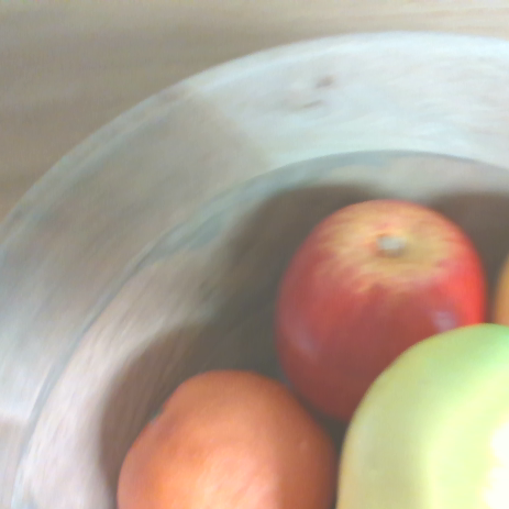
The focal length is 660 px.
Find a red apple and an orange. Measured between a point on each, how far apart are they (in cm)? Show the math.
Red apple: pixel (385, 275), depth: about 21.8 cm
Orange: pixel (233, 455), depth: about 21.6 cm
Difference across the image: about 7.6 cm
Depth difference = 21.8 - 21.6 = 0.2 cm
Total distance = sqrt(difference across the image^2 + depth difference^2) = sqrt(7.6^2 + 0.2^2) = 7.6 cm
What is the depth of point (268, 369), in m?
0.281
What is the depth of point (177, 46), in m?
0.348
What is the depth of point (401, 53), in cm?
22.6
